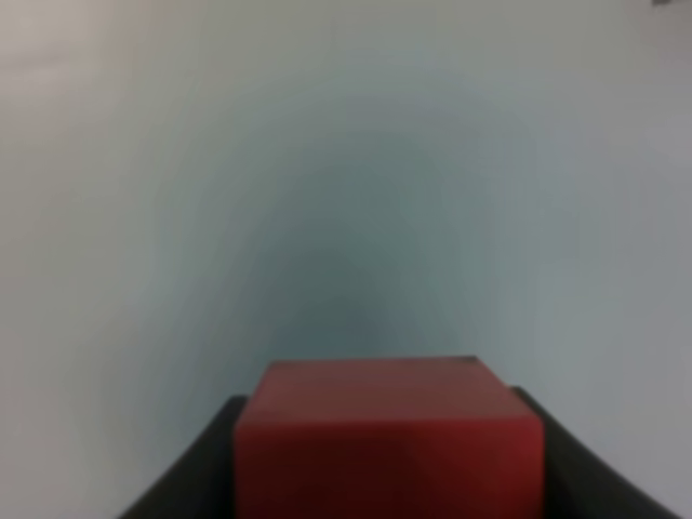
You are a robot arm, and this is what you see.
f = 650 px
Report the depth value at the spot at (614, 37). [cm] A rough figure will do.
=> The camera is 28 cm from the spot at (614, 37).
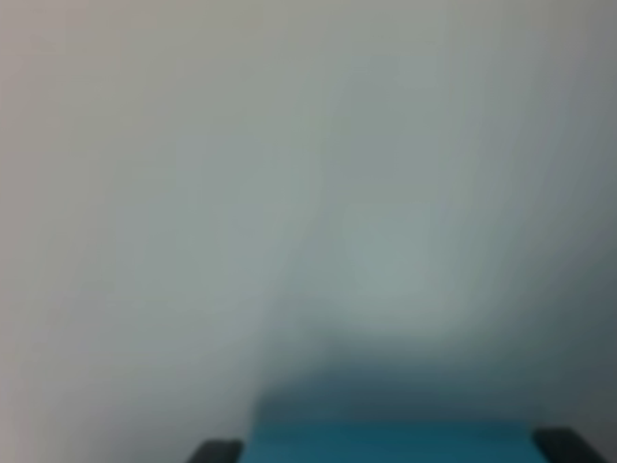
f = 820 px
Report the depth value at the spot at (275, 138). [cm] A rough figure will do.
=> The camera is 13 cm from the spot at (275, 138).
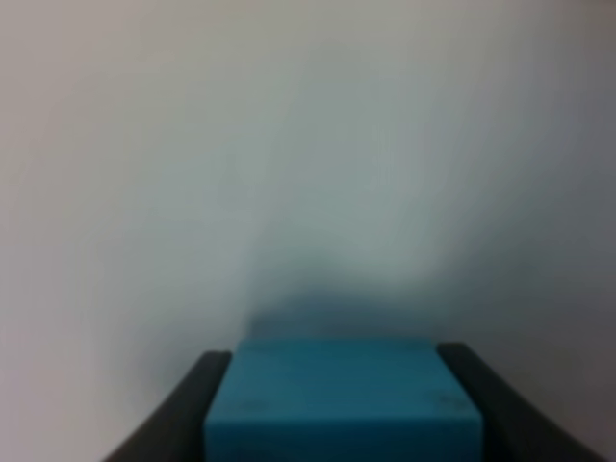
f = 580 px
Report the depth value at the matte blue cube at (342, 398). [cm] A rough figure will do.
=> The camera is 11 cm from the matte blue cube at (342, 398).
